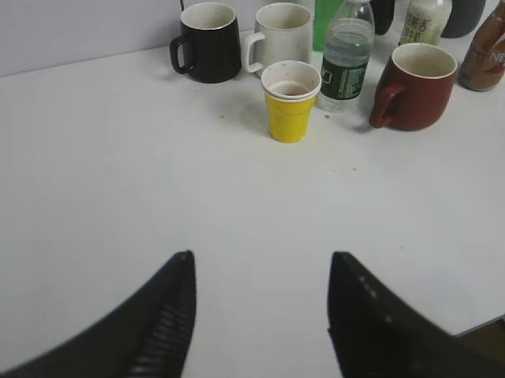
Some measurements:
The yellow cup @ (292, 83) sits 41 centimetres from the gripper's fingertips.
Along the gripper's own axes, the bottle @ (349, 39) is offset from the fingertips by 11 centimetres to the right, 6 centimetres up and 39 centimetres forward.
